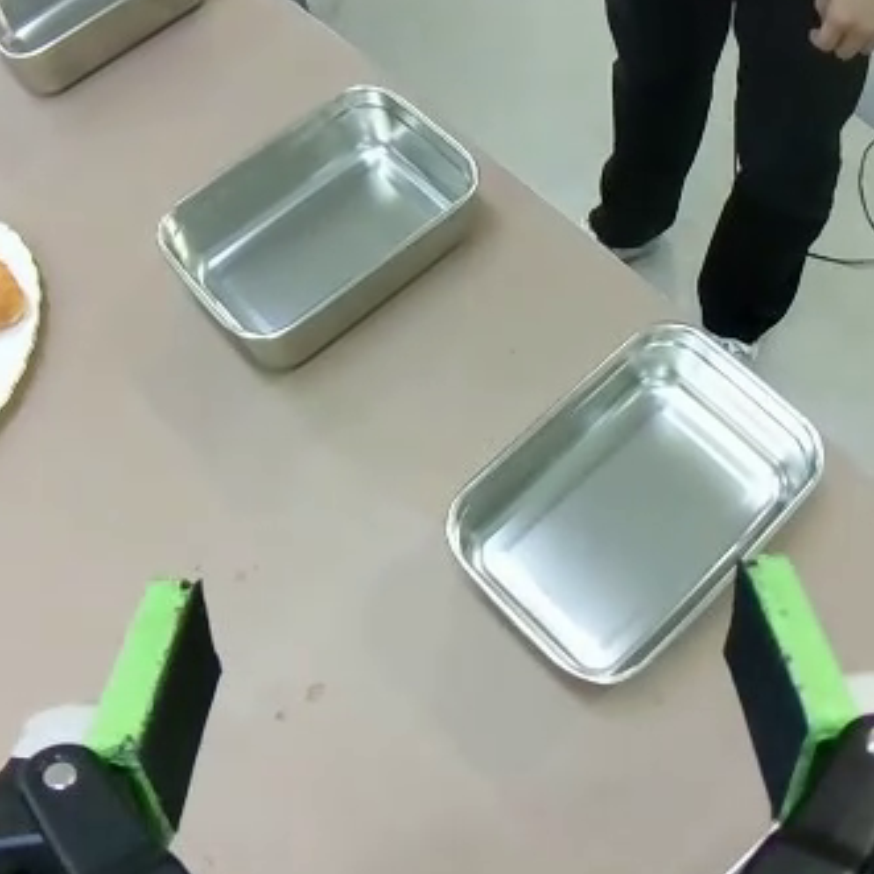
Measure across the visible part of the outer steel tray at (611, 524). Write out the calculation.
Real size ≈ 18.3 cm
Edges: (512, 620), (754, 377)
Size in the image = sqrt((754 - 512)^2 + (620 - 377)^2) = 343 px
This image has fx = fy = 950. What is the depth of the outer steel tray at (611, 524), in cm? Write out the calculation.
Depth = focal length * real size / size in the image = 950 * 18.3 / 343 = 50.7 cm
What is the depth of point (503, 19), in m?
2.026
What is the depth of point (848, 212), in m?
1.663
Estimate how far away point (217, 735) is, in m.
0.474
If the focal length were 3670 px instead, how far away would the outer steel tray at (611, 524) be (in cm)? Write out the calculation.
Depth = focal length * real size / size in the image = 3670 * 18.3 / 343 = 195.8 cm
